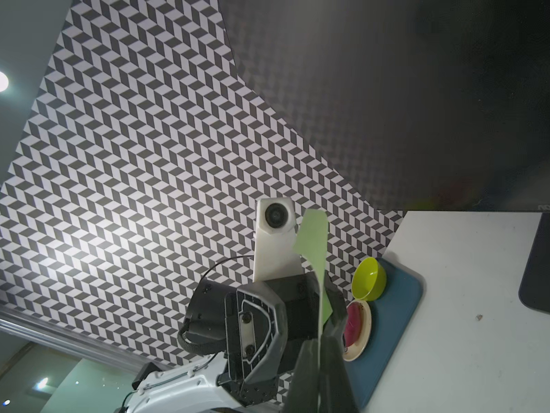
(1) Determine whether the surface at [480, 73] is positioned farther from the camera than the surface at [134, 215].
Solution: no
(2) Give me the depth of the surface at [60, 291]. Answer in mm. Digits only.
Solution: 660
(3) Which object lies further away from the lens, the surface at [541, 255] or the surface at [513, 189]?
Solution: surface at [541, 255]
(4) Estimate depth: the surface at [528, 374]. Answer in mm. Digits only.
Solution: 236
